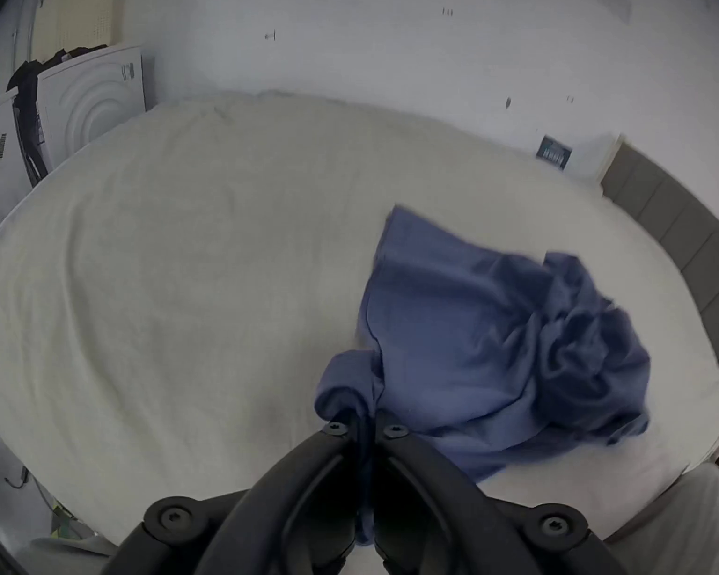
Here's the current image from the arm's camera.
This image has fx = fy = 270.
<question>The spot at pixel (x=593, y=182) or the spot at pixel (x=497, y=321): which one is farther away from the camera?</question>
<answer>spot at pixel (x=593, y=182)</answer>
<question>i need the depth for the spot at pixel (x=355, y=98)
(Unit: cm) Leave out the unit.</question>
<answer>89.3</answer>
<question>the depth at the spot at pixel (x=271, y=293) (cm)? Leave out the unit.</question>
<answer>22.6</answer>
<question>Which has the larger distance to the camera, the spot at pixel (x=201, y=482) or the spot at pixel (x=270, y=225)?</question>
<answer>spot at pixel (x=270, y=225)</answer>
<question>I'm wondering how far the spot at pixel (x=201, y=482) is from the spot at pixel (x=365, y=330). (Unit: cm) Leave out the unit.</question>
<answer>16.9</answer>
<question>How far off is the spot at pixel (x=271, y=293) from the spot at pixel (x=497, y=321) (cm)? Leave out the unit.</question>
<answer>20.9</answer>
